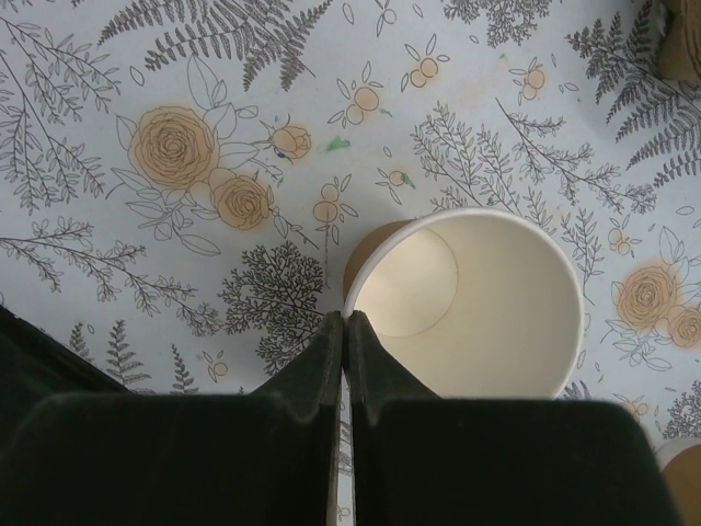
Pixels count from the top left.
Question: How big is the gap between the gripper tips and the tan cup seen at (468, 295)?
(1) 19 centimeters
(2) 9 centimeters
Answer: (2)

